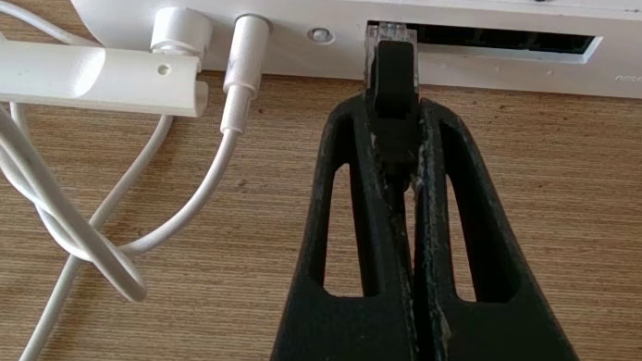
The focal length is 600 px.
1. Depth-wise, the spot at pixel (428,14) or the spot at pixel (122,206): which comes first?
The spot at pixel (428,14)
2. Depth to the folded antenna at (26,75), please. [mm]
144 mm
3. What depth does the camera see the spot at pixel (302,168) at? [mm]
172 mm
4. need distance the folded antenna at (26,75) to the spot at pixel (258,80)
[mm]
56 mm
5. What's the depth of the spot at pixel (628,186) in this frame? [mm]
166 mm
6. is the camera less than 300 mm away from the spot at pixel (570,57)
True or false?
True
